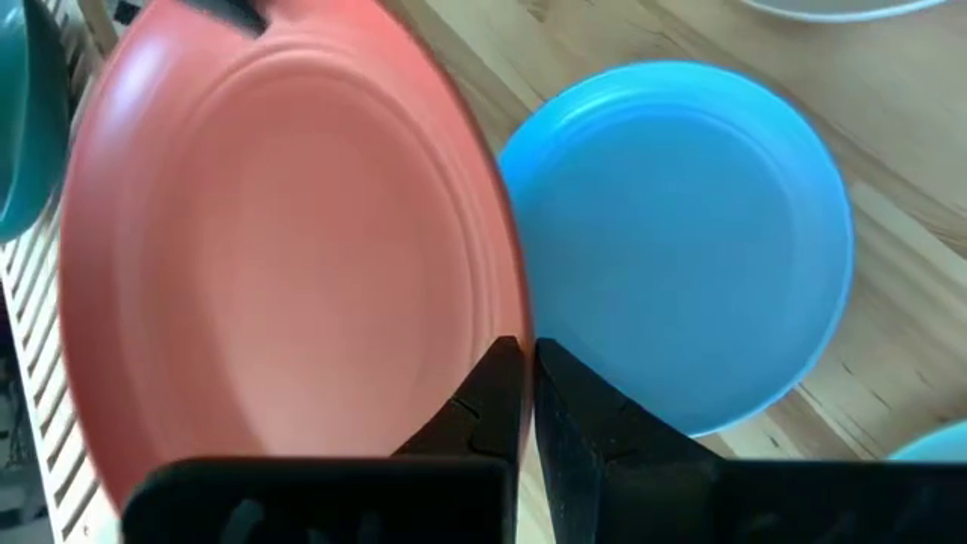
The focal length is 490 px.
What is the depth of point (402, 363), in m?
0.14
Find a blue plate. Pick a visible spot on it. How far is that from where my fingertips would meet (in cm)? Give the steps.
Where the fingertips would meet: pixel (532, 362), depth ≈ 11.0 cm
Blue plate: pixel (680, 198), depth ≈ 26.8 cm
Ahead = object depth - fingertip depth = 26.8 - 11.0 = 15.8 cm
Right of the fingertips ≈ 9.6 cm
Down from the fingertips ≈ -6.2 cm
Total distance = sqrt(ahead^2 + right^2 + down^2) = sqrt(15.8^2 + 9.6^2 + (-6.2)^2) = 19.5 cm
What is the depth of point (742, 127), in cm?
24.4
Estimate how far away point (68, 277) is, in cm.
16.8
